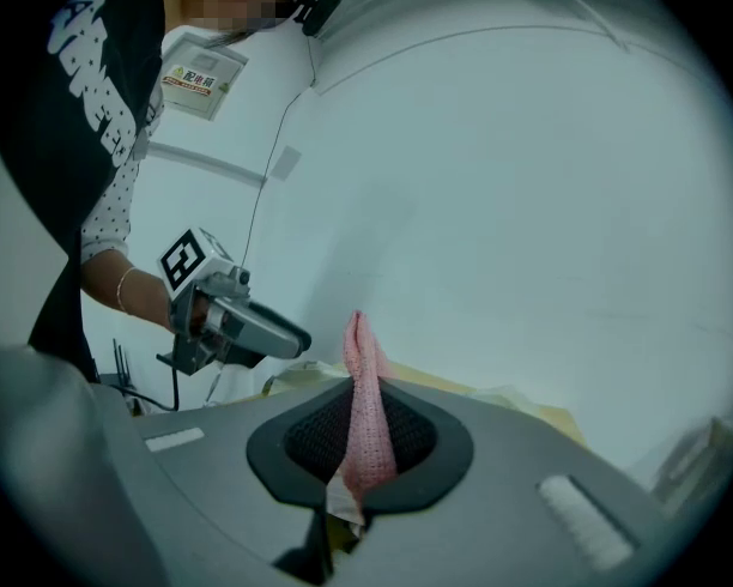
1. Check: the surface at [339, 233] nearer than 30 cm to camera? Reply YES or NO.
NO
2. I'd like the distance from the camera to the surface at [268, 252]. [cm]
96.8 cm
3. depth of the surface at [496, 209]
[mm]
365 mm
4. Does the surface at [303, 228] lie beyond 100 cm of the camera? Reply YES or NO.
NO
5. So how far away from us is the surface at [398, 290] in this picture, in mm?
522 mm
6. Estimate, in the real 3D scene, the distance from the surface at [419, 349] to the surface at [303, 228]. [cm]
70.1 cm
